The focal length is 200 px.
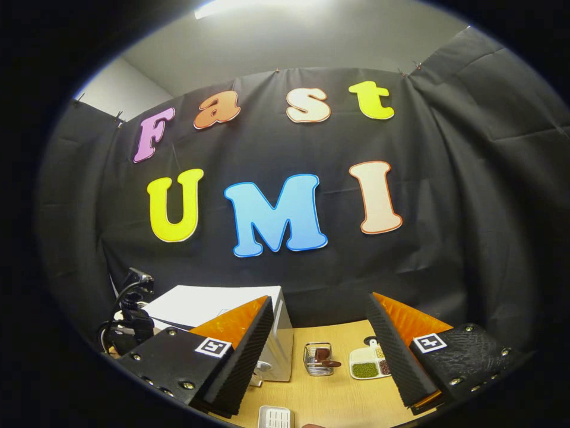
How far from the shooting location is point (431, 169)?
55.8 centimetres

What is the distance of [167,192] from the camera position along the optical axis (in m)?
0.677

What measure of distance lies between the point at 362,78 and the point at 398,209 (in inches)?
30.42

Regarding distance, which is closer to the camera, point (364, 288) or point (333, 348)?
point (333, 348)

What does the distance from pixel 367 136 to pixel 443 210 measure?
44.8 centimetres

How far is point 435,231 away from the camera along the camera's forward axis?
54.5 cm

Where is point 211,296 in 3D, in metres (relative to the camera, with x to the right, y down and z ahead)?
(-0.236, 0.277, 0.497)

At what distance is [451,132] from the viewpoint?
18.73 inches

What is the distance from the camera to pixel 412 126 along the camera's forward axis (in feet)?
1.954

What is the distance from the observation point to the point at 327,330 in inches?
21.53

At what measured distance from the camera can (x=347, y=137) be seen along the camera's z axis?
2.102ft

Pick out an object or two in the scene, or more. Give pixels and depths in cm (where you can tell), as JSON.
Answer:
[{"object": "microwave", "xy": [215, 300], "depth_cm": 47.0}, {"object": "small white tray", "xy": [274, 417]}]

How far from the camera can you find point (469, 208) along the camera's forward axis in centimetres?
44.9

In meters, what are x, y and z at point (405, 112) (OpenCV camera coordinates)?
(0.515, -0.538, 0.609)

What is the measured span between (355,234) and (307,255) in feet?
0.602

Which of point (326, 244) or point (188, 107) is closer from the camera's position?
point (326, 244)

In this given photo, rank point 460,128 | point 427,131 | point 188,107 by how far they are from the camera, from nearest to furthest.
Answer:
point 460,128
point 427,131
point 188,107

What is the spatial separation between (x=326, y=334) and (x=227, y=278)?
0.424 m
